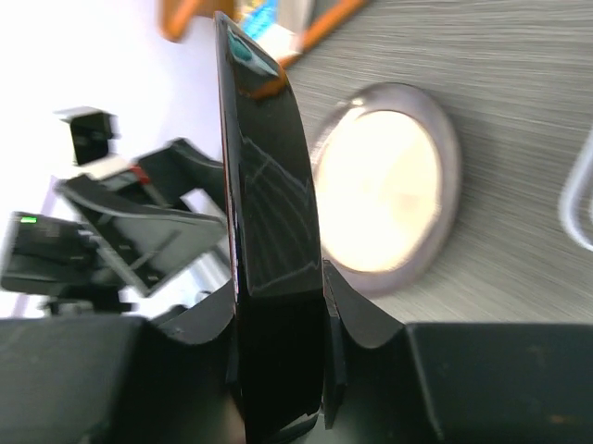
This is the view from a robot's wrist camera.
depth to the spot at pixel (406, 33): 0.387 m.
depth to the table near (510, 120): 0.295 m.
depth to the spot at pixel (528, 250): 0.275 m.
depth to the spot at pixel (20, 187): 0.569 m.
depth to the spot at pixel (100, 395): 0.031 m.
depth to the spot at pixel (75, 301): 0.336 m.
